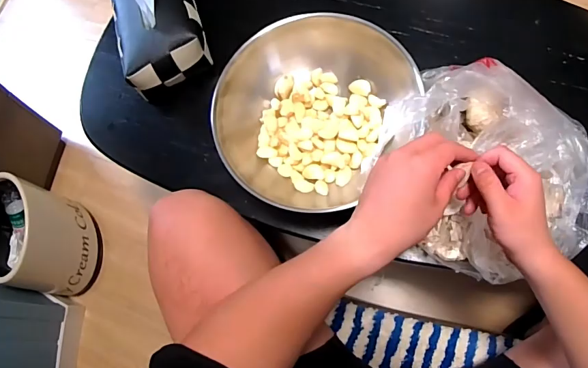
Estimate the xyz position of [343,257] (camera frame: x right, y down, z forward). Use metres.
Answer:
(0.041, 0.063, 0.359)

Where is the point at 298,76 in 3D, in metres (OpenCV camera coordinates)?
(0.004, -0.147, 0.569)

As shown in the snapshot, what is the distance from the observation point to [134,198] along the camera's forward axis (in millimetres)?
1058

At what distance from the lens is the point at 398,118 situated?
0.521 meters

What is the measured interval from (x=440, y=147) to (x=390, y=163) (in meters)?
0.046

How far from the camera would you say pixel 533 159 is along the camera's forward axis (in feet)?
1.426

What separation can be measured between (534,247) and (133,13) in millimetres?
594

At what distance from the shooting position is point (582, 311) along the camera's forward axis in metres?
0.316

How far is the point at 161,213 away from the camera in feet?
1.509

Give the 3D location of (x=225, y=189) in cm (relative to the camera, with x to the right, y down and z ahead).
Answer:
(-9.1, 0.9, 55.3)

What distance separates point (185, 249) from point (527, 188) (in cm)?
34.4

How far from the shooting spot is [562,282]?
32.8cm

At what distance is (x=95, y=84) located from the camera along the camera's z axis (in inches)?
24.47

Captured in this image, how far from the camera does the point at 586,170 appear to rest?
40.9 centimetres

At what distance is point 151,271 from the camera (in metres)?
0.456
